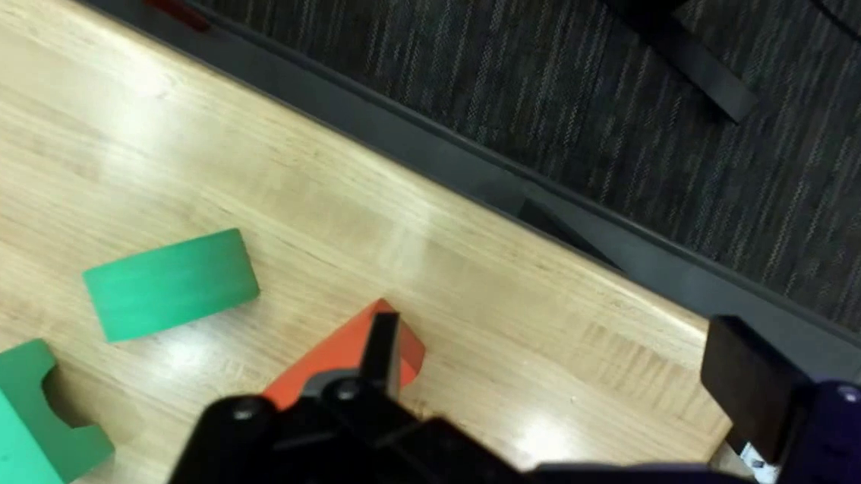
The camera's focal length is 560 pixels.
The physical width of the green half-round block at 168,286 comes out to four centimetres.
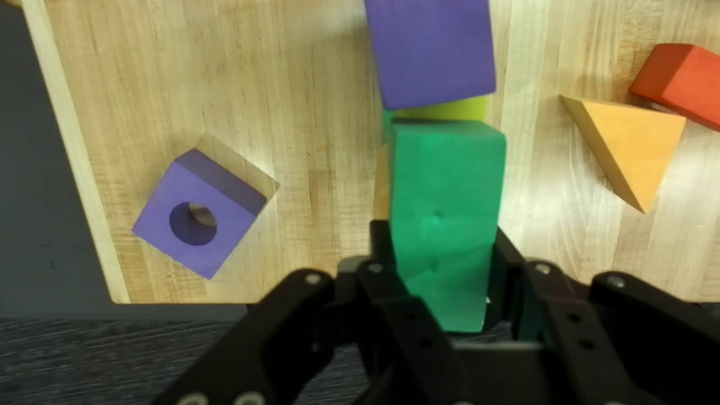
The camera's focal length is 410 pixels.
The physical width of the purple block at 198,243 comes out to eight centimetres.
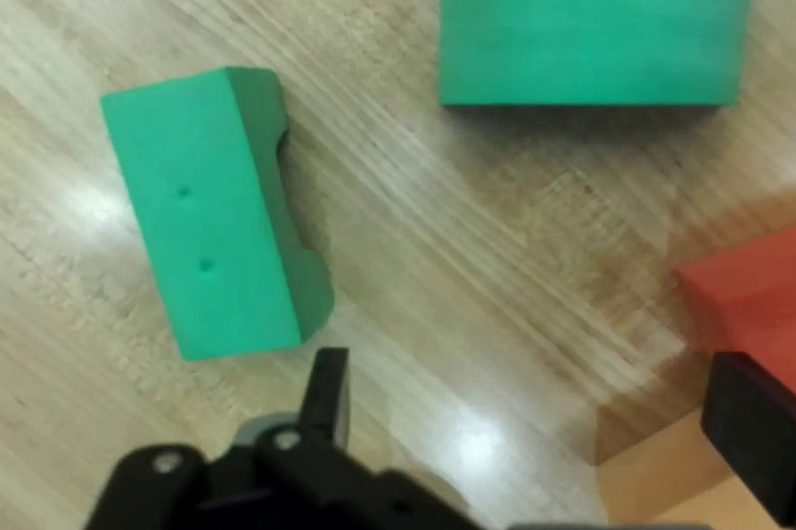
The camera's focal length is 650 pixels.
The physical width of the green block at 196,126 comes out to four centimetres.
